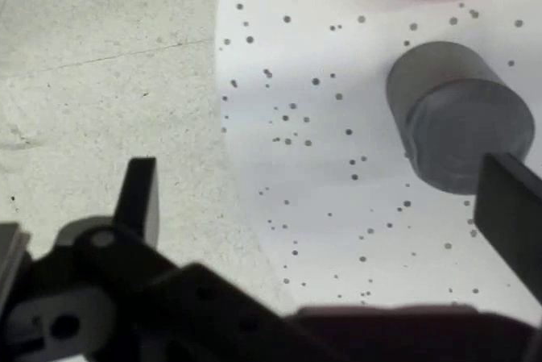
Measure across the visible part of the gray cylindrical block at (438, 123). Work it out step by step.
Real size ≈ 4.0 cm
Edges: (404, 147), (501, 81)
Size in pixels = √((501 - 404)² + (147 - 81)²) = 117 px
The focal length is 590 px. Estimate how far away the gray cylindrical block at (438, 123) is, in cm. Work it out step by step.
Distance = focal length × real size / size in pixels = 590 × 4.0 / 117 = 20.2 cm
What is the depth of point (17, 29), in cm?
90.7
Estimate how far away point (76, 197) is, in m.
0.98
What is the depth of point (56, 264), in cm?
11.3
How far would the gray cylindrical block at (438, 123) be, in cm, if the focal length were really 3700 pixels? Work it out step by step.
Distance = focal length × real size / size in pixels = 3700 × 4.0 / 117 = 126.5 cm
